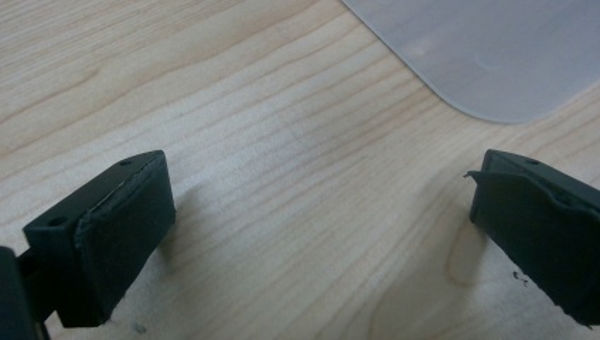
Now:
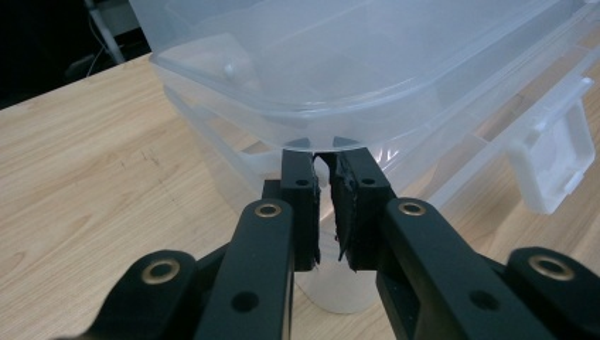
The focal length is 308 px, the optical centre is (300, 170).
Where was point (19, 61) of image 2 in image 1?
out of view
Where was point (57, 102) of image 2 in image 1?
out of view
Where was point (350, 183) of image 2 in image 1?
on the gripper
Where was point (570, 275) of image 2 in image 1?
on the gripper
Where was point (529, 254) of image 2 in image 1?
on the gripper
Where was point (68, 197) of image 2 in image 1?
out of view
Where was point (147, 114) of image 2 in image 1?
out of view
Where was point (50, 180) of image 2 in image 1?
out of view
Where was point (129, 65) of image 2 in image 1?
out of view
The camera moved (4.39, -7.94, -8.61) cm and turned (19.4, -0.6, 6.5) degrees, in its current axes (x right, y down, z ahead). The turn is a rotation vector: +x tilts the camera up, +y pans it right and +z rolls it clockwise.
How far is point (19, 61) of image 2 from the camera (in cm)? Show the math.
Match in image 1: out of view, so can't triangulate
Depth ≈ 134.8 cm
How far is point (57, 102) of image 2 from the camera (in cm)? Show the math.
Match in image 1: out of view, so can't triangulate
Depth ≈ 37.7 cm
